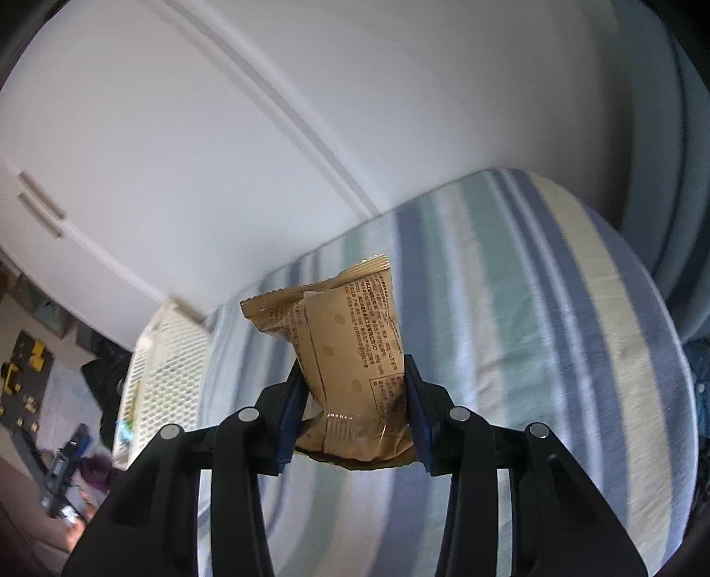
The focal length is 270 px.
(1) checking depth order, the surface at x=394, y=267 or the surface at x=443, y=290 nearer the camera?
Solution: the surface at x=443, y=290
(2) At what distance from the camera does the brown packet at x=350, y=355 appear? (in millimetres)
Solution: 102 mm
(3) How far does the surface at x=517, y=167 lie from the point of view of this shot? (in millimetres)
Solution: 264 mm
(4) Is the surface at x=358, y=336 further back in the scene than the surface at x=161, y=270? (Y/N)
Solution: N
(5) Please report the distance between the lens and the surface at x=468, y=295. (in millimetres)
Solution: 206 mm
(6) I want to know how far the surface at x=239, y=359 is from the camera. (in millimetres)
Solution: 351 mm
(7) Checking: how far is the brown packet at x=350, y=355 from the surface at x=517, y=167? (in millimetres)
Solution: 312 mm
